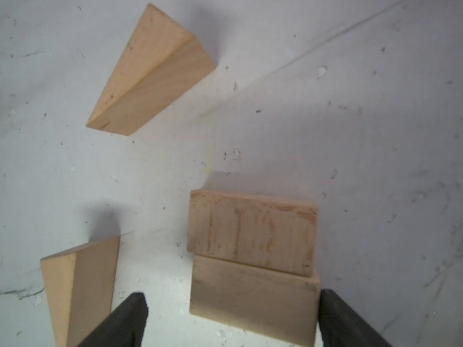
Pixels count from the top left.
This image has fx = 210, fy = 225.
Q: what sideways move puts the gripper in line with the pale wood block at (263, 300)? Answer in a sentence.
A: The horizontal offset in the image from the tool tip to the pale wood block at (263, 300) is 0.015 m to the right.
